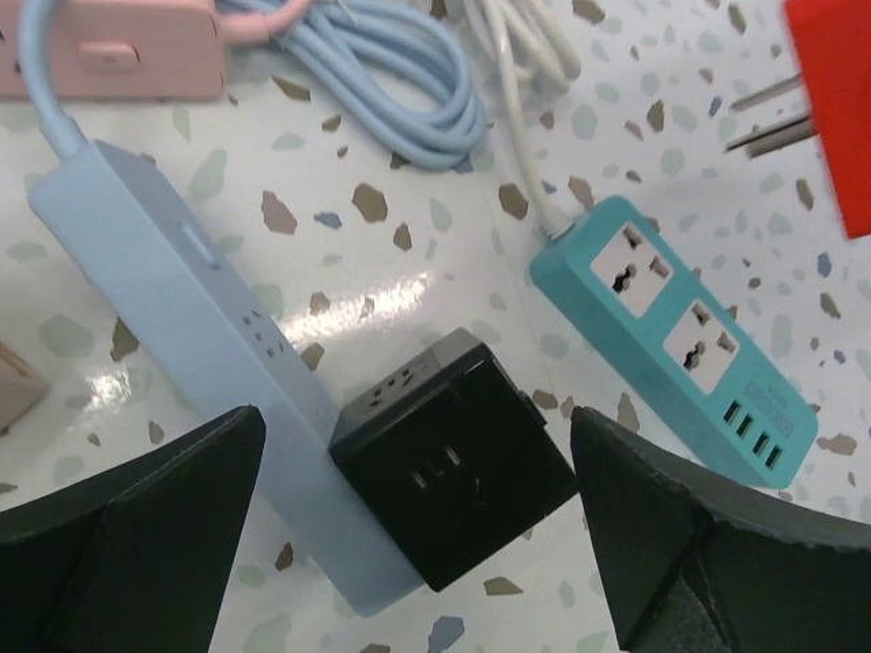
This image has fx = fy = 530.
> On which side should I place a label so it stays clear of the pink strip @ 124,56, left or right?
right
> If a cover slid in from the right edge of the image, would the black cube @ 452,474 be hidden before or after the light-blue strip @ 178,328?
before
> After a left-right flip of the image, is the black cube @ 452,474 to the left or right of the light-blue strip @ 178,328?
left
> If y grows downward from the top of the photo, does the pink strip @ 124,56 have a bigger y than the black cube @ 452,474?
no
